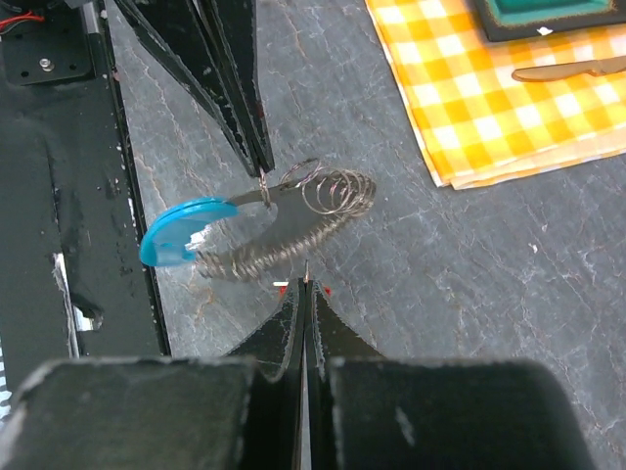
In this image, the spot at (440,219) is behind the spot at (153,308) by roughly 0.051 m.
The depth of the spot at (99,123) is 0.344 m.
Along the camera's viewing axis, the spot at (625,228) is 0.390 m out.
From where the picture was taken, the spot at (368,276) is about 0.344 m away.
